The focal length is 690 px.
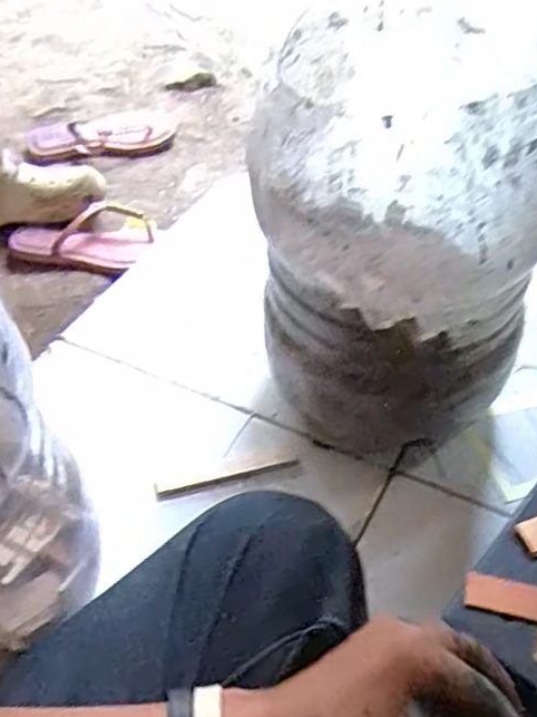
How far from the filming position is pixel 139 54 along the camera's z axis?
1276 mm

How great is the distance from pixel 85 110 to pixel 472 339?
3.100 feet

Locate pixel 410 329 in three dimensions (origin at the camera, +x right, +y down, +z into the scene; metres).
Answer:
(0.107, -0.021, 0.511)

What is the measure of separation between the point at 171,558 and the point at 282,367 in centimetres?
22.6

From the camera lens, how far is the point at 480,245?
0.453 m

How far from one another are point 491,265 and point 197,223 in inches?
20.12

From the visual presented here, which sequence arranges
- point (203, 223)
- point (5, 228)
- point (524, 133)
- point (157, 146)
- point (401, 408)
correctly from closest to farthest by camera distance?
point (524, 133) < point (401, 408) < point (203, 223) < point (5, 228) < point (157, 146)

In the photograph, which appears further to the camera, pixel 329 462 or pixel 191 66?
pixel 191 66

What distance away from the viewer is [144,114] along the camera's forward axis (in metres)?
1.150

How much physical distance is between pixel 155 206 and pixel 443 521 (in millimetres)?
657

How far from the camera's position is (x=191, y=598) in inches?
16.77

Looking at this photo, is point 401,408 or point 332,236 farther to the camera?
point 401,408

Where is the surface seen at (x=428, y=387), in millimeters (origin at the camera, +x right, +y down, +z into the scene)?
(133, 25, 558)

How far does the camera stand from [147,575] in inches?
17.72

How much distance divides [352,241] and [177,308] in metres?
0.485

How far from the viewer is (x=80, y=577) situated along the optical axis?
49.3 cm

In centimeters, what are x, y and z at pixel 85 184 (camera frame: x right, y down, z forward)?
(-24.7, -23.3, 99.8)

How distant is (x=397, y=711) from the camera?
0.319 meters

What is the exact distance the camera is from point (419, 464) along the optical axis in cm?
65.9

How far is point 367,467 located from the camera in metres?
0.636

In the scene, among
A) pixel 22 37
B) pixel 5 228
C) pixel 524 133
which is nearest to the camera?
pixel 524 133

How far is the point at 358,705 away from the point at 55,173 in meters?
0.887

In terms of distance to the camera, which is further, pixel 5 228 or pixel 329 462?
pixel 5 228
